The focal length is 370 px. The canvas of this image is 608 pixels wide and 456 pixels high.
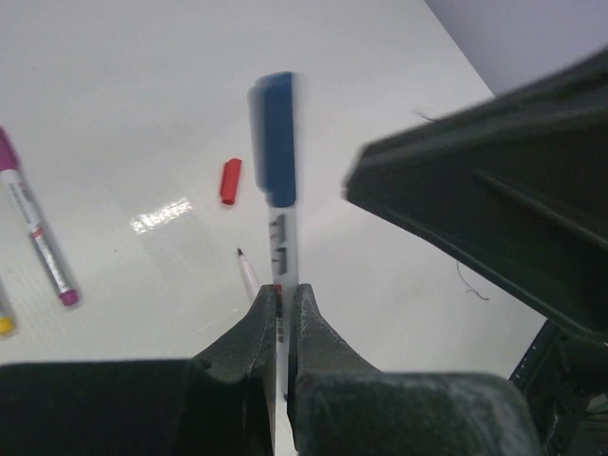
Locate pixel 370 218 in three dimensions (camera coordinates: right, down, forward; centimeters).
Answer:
(6.2, -1.3, 37.5)

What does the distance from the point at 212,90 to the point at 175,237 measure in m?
0.154

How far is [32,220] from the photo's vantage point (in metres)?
0.237

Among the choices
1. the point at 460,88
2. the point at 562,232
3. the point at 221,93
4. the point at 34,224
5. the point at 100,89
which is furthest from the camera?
the point at 460,88

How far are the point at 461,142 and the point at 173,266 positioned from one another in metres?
0.233

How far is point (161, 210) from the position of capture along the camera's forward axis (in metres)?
0.286

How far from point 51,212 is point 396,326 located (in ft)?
0.957

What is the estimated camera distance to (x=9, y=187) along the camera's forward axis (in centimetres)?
23.8

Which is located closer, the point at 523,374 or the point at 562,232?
the point at 562,232

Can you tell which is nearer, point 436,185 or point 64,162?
point 436,185

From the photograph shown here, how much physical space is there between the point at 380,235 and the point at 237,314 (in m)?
0.167

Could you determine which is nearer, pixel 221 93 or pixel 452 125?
pixel 452 125

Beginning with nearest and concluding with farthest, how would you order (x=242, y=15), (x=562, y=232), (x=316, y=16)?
(x=562, y=232) → (x=242, y=15) → (x=316, y=16)

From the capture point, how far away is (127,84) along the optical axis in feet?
1.027

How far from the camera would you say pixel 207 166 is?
0.317 meters

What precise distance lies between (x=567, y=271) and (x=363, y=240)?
262mm

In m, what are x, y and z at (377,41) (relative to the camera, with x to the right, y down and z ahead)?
(0.093, -0.256, 0.495)

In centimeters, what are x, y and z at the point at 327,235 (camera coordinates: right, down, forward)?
(1.7, 0.4, 34.5)

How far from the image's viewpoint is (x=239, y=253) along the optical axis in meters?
0.299

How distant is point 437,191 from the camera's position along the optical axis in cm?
10.2

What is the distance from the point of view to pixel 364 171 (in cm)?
10.7

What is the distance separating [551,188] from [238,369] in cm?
8.6

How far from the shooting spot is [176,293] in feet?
0.881
